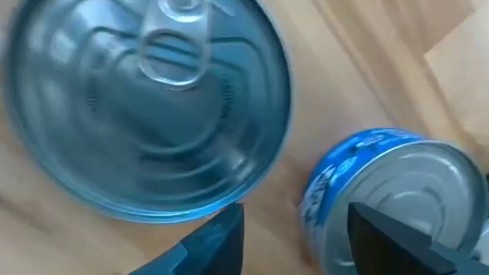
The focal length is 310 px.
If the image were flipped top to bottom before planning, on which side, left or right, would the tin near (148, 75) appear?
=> Left
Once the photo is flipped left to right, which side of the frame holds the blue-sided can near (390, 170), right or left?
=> Left
